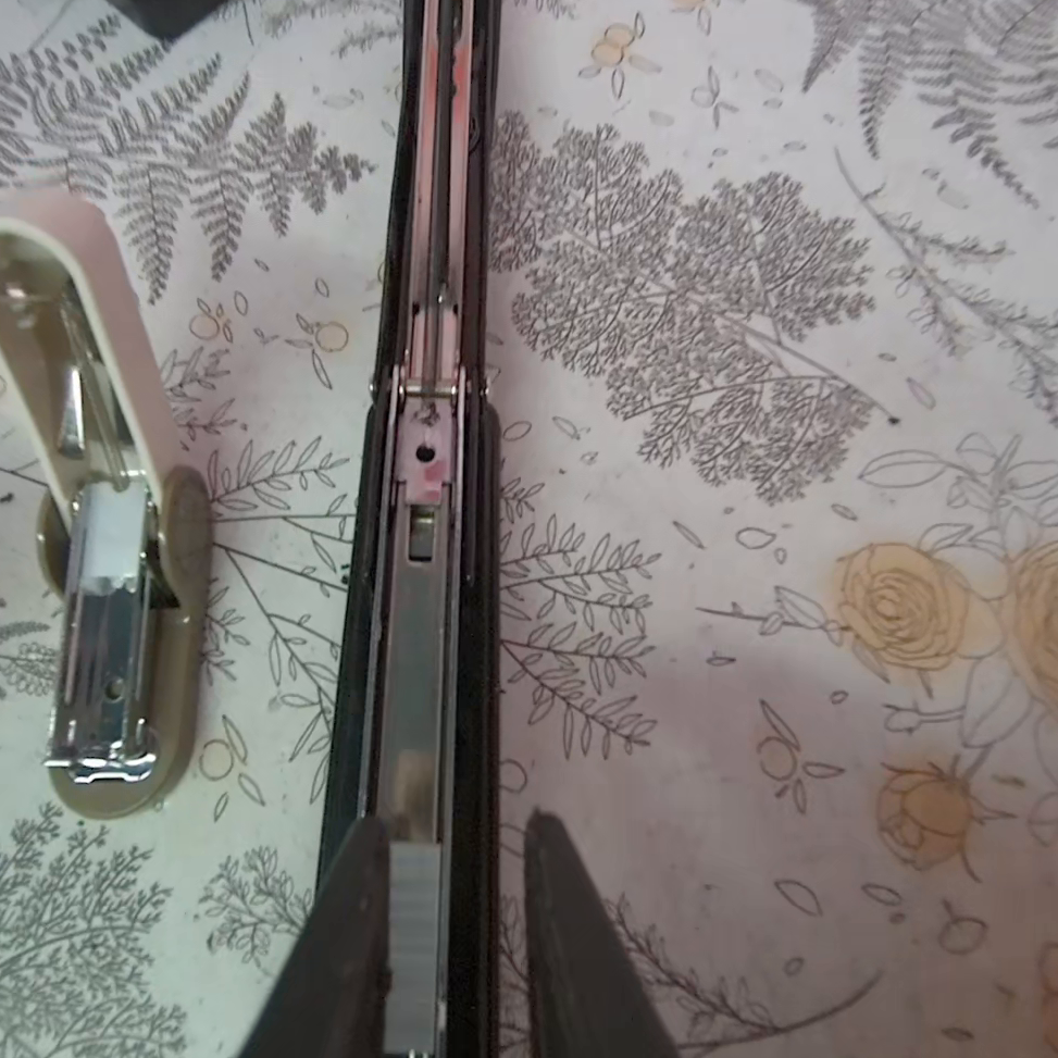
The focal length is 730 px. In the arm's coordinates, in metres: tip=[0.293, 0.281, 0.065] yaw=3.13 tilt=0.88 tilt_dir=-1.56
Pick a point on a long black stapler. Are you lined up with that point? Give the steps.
Long black stapler: pixel (430, 600)
Where the gripper would land, going straight down: (452, 845)
Gap right in the picture ≈ -0.003 m
Gap up in the picture ≈ 0.038 m
Picture right, in the arm's axes = (cos(yaw), sin(yaw)) = (cos(3.13), sin(3.13)) = (-1.000, 0.012)
Picture up, in the arm's axes = (-sin(yaw), cos(yaw)) = (-0.012, -1.000)
Move = gap right · picture right + gap up · picture up = -0.003 · (-1.000, 0.012) + 0.038 · (-0.012, -1.000) = (0.003, -0.038) m
Goal = tip + move = (0.293, 0.281) + (0.003, -0.038) = (0.296, 0.243) m
Length of the move = √(0.003² + (-0.038)²) = 0.038 m
Lined up (within 0.02 m)? 0.038 ≥ 0.02, so no
